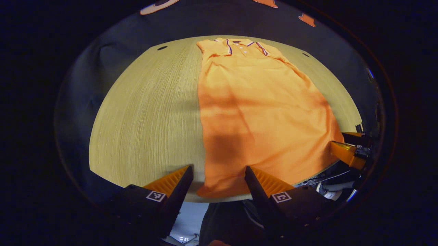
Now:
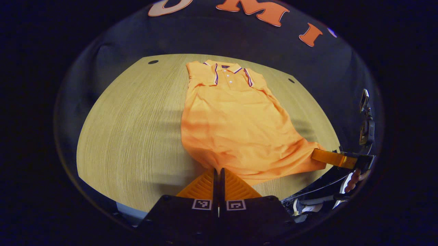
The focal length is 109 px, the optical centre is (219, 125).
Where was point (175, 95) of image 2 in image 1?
[190, 66]
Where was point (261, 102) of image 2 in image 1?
[281, 67]
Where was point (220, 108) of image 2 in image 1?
[239, 71]
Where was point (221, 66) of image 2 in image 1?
[233, 41]
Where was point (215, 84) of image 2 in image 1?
[229, 53]
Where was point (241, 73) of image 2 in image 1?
[254, 46]
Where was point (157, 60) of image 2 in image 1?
[166, 46]
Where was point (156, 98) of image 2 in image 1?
[171, 72]
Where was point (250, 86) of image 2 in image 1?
[266, 55]
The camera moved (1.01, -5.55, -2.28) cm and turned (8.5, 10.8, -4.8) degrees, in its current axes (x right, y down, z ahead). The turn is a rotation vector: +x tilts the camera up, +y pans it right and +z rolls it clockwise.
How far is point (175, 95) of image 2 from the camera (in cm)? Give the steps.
In image 1: (190, 66)
Lens distortion: too large to triangulate
Estimated depth ≈ 28.4 cm
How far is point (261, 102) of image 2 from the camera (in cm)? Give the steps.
In image 1: (281, 67)
Lens distortion: too large to triangulate
Estimated depth ≈ 32.1 cm
